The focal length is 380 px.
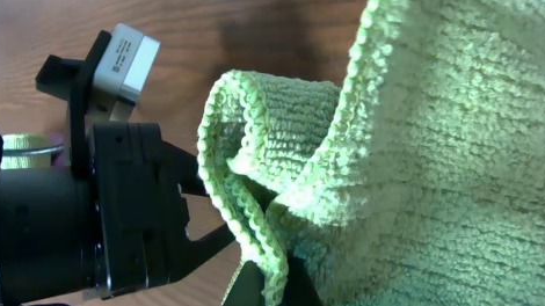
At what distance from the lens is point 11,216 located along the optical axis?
0.142 meters

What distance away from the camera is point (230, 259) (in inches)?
9.76

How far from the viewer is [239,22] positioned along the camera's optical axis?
0.867 feet

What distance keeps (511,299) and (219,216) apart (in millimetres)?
180

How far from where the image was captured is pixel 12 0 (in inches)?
23.51

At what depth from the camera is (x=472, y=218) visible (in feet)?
0.378

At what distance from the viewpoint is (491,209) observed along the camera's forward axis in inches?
4.54

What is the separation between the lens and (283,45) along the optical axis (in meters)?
0.237

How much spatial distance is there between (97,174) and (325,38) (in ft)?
0.470

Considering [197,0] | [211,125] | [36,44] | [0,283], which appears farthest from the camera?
[36,44]

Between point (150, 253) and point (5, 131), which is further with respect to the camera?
point (5, 131)

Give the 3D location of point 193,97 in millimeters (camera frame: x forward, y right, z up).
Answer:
(288, -61, 42)

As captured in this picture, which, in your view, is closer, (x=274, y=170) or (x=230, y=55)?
(x=274, y=170)

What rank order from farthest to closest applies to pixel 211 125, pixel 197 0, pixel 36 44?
pixel 36 44 → pixel 197 0 → pixel 211 125

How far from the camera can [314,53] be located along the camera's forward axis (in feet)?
0.729

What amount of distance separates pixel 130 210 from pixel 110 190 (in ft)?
0.037

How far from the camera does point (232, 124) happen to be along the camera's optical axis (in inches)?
3.88

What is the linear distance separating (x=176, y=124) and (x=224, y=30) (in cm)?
8.2

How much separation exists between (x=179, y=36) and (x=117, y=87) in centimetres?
13.8

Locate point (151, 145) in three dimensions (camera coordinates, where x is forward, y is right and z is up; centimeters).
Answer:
(16.1, -5.2, 0.3)

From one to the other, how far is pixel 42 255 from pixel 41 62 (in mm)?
440

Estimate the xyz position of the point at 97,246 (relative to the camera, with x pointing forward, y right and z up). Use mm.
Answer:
(151, -70, -38)
